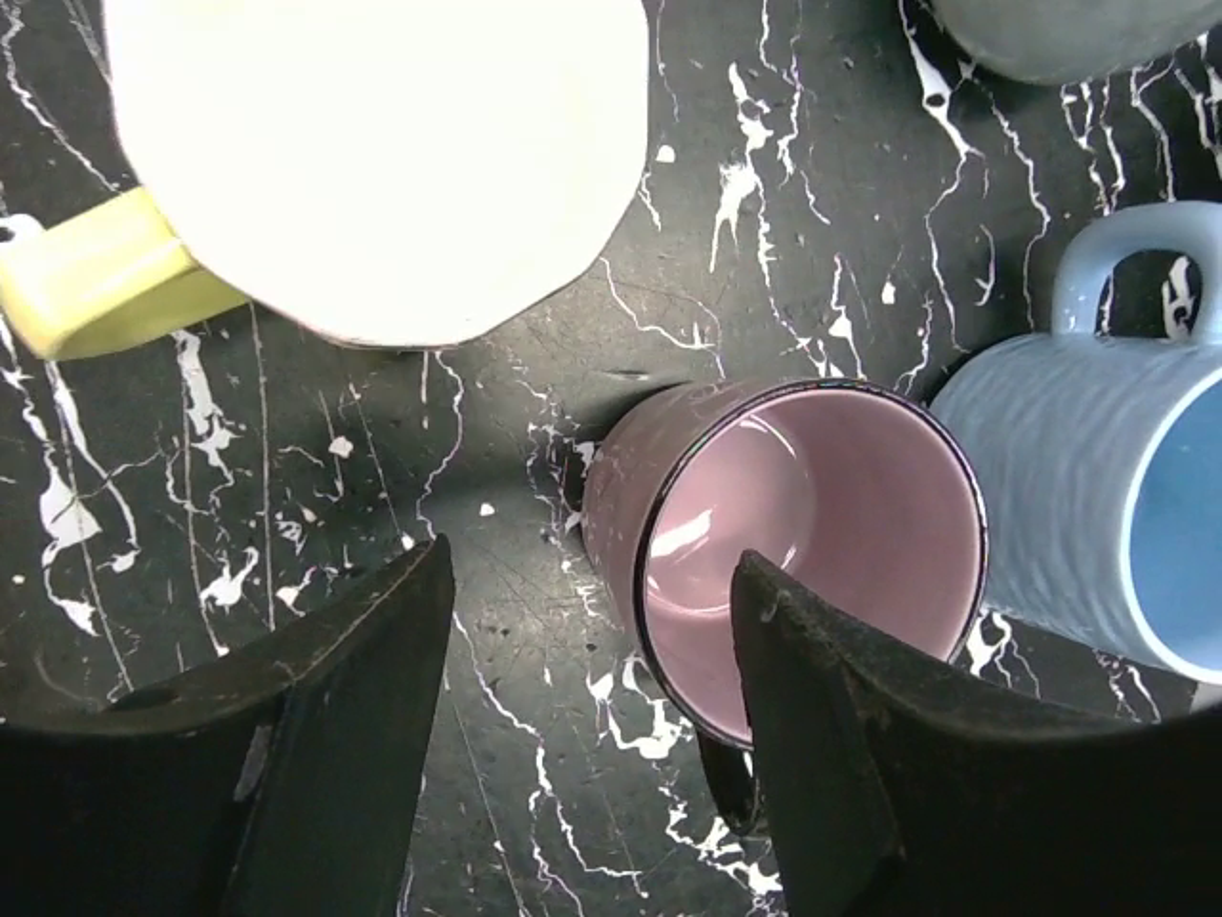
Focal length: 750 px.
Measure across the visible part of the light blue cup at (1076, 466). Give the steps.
True span: about 12.8 cm
Endpoints: (1076, 237), (1076, 639)
Span in the image = 639 - 237 = 402 px
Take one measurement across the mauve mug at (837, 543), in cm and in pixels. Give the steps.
True span: about 8.7 cm
Endpoints: (640, 645), (970, 475)
Span in the image = sqrt((970 - 640)^2 + (645 - 475)^2) = 371 px
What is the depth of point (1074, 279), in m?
0.243
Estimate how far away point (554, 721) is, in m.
0.255
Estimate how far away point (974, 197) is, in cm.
25.9
